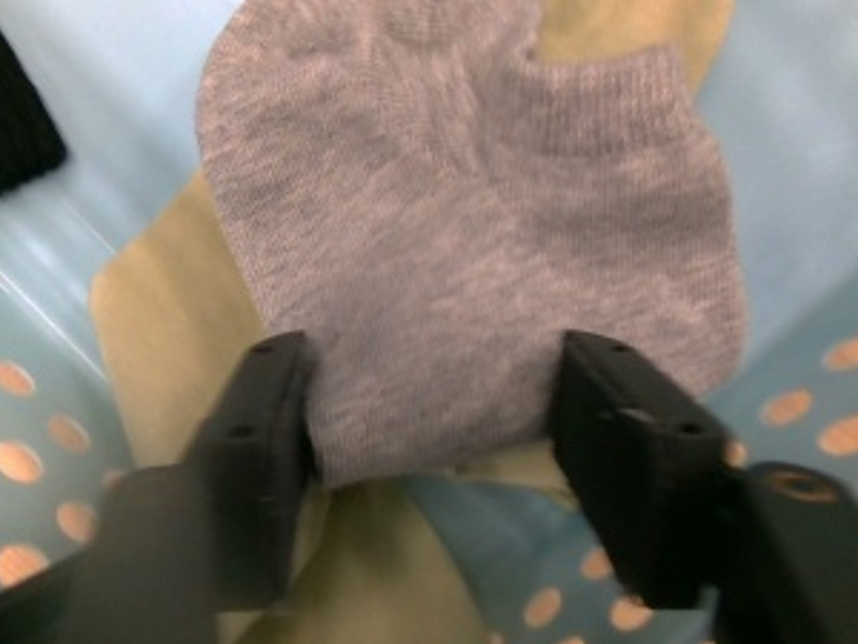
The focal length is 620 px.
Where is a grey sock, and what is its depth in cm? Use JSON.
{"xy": [476, 216], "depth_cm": 9.7}
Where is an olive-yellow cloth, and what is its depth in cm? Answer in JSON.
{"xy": [378, 625], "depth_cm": 12.1}
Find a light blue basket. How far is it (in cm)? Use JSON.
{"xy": [845, 93], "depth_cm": 12.7}
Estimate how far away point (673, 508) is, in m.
0.07
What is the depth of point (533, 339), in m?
0.09
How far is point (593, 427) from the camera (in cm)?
8.1
